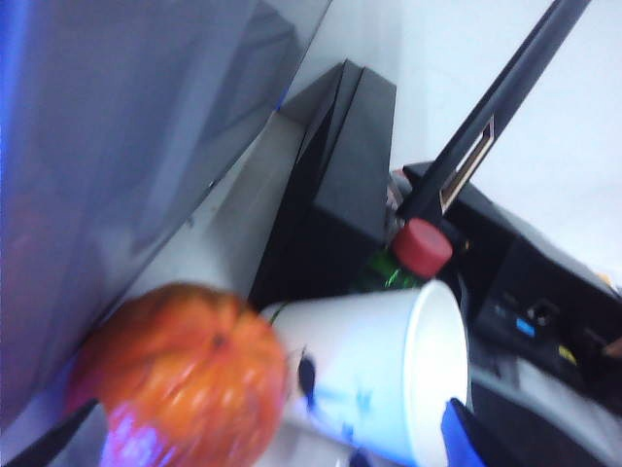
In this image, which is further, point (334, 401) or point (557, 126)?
point (557, 126)

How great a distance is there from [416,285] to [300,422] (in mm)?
88

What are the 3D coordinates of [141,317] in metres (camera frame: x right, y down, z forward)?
(-0.059, 0.029, 0.149)

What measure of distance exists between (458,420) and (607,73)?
0.488m

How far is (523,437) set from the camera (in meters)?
0.209

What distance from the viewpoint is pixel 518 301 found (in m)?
0.258

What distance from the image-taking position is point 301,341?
7.42 inches

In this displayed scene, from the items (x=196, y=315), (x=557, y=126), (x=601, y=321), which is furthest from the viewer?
(x=557, y=126)

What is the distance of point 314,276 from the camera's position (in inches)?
8.90

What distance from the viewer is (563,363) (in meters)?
0.268

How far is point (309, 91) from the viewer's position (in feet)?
1.579

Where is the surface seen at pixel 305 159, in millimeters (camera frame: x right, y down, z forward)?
(-8, -54, 329)

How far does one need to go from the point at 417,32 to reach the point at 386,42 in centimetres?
3.1

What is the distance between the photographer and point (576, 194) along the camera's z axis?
518mm

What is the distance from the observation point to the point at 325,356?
0.178 metres

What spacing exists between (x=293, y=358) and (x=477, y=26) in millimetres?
393

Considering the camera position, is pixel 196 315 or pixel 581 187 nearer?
pixel 196 315

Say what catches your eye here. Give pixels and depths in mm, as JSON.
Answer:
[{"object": "orange", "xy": [186, 374], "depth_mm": 136}, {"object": "white paper cup", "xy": [379, 370], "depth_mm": 161}, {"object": "red-capped bottle", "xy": [423, 246], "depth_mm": 220}]
